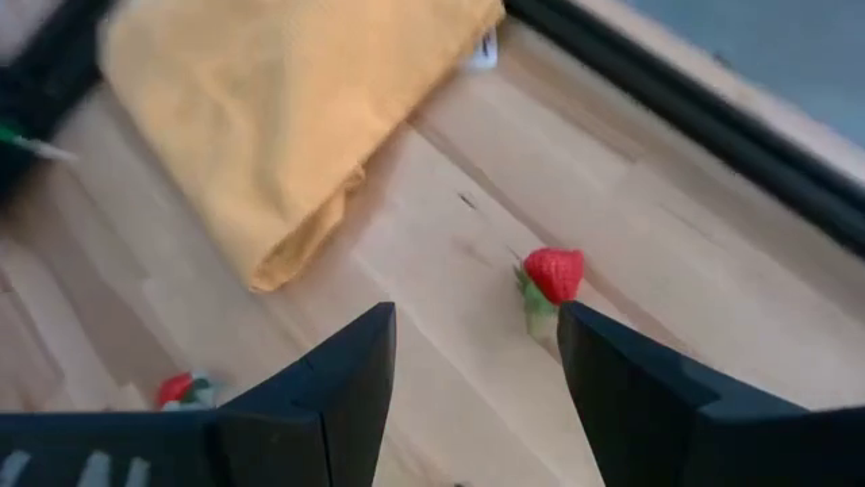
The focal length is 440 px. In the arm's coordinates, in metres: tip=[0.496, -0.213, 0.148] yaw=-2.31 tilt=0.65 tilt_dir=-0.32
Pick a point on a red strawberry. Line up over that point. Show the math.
Red strawberry: pixel (554, 264)
Spot straight below the gripper: (535, 334)
Offset right in the picture ≈ 0.014 m
Offset up in the picture ≈ 0.034 m
Picture right, in the arm's axes = (cos(yaw), sin(yaw)) = (cos(-2.31), sin(-2.31)) = (-0.674, -0.739)
Picture up, in the arm's axes = (-sin(yaw), cos(yaw)) = (0.739, -0.674)
Move = offset right × picture right + offset up × picture up = 0.014 × (-0.674, -0.739) + 0.034 × (0.739, -0.674) = (0.016, -0.033) m
New position = tip + move = (0.496, -0.213) + (0.016, -0.033) = (0.512, -0.246) m
Length of the move = √(0.016² + (-0.033)²) = 0.037 m
Already lined up (within 0.02 m)? 0.037 ≥ 0.02, so no
